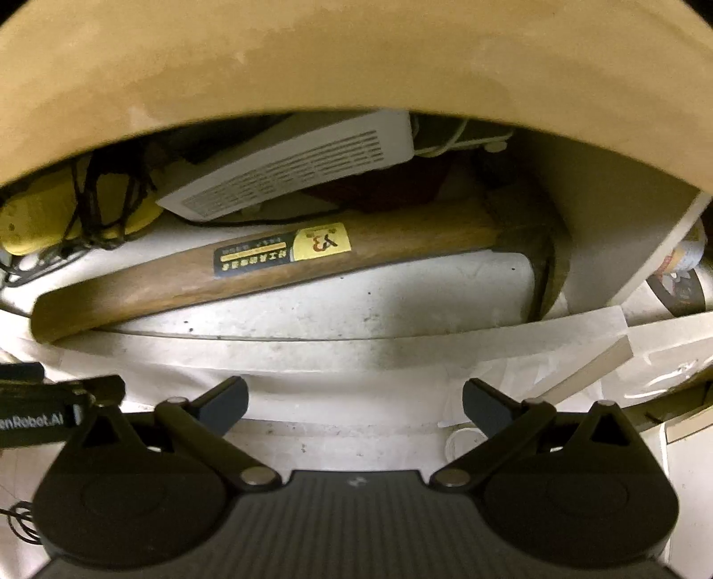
1. Could you estimate how far the spot at pixel (407,247) is from the camera?
a) 6.3 in
b) 58.8 in
c) 27.9 in
d) 13.2 in
a
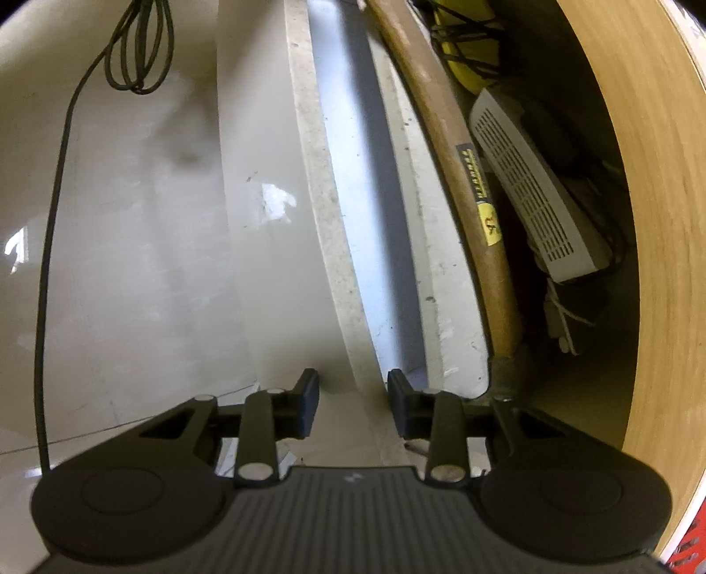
2. Could you estimate how far the spot at pixel (260,464) is from the camera?
a) 1.2 in
b) 0.6 in
c) 2.3 in
d) 4.4 in
c
